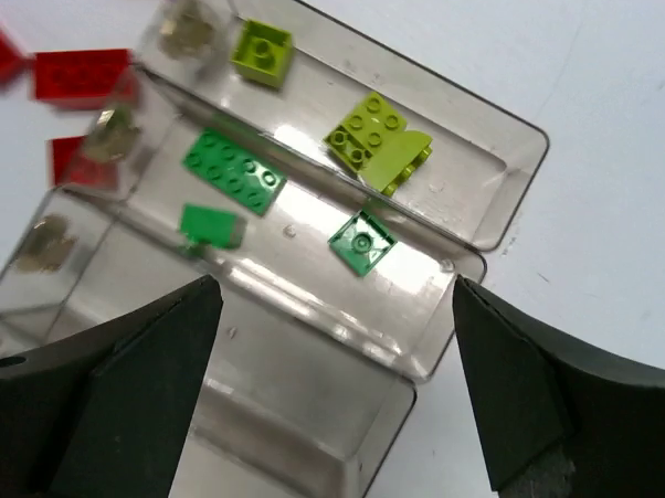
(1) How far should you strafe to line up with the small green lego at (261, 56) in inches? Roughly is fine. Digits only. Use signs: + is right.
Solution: -2
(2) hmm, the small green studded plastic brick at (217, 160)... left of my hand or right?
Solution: left
